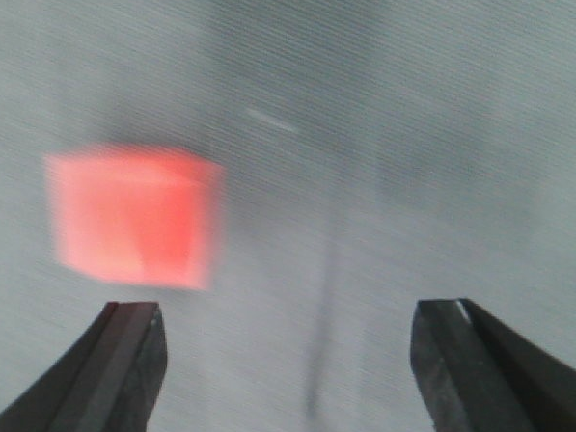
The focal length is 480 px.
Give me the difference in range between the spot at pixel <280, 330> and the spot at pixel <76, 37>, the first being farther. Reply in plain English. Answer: Around 3.1 cm, I think.
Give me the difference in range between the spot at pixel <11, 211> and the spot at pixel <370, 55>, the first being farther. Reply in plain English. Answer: Around 3.2 cm, I think.
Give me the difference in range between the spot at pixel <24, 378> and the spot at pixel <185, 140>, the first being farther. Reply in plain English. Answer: Around 3.3 cm, I think.
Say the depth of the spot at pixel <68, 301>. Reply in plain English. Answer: I'd say 20.1 cm.
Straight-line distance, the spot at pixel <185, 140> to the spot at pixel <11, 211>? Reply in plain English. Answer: The distance is about 7.8 cm.
